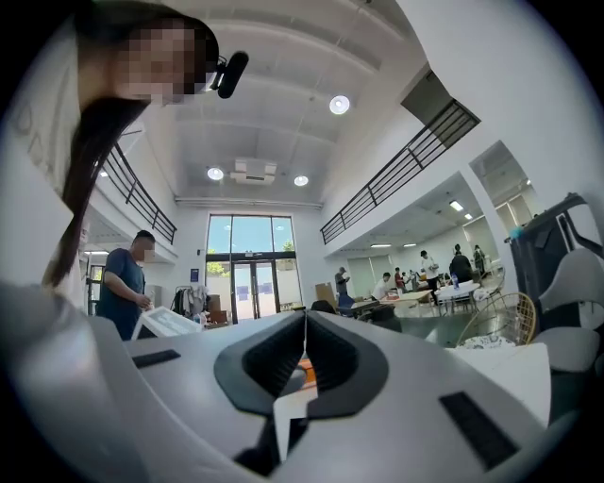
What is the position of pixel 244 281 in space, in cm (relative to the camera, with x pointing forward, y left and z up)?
(486.6, 222.8, -145.9)

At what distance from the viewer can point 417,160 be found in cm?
240.1

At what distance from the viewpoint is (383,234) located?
15.182 ft

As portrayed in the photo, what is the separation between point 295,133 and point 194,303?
255.69 inches

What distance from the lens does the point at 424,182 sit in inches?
90.18

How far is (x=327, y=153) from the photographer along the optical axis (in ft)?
16.870

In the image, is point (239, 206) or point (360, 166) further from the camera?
point (239, 206)

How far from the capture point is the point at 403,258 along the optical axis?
6.558 metres

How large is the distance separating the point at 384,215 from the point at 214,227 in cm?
587.8

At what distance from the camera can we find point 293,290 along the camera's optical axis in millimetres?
5361

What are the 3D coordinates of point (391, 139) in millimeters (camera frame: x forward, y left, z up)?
(2937, -2254, 2717)

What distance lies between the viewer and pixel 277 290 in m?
5.168

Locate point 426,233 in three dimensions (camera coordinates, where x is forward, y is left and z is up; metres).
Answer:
(5.052, -5.181, 0.360)

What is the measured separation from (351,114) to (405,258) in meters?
6.841

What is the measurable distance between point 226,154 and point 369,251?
24.443 ft

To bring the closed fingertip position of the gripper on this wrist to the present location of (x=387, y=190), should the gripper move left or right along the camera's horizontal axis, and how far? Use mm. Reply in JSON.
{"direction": "right", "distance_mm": 2125}

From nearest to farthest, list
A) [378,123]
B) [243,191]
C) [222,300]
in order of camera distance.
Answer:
1. [378,123]
2. [222,300]
3. [243,191]

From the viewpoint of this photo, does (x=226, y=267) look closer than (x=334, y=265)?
Yes

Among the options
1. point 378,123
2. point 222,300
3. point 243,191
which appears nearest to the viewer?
point 378,123

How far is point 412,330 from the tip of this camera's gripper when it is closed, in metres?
3.287

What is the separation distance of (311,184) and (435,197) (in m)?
5.081

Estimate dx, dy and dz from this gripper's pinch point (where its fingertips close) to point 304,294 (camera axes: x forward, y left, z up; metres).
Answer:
(5.131, 0.049, -1.976)

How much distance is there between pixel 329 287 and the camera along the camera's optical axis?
534.4 centimetres

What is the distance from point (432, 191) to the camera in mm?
2265

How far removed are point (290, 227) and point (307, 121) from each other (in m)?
4.151

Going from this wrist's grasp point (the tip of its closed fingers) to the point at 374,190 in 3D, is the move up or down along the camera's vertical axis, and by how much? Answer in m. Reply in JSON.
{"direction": "up", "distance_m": 1.542}

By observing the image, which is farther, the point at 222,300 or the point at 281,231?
the point at 281,231
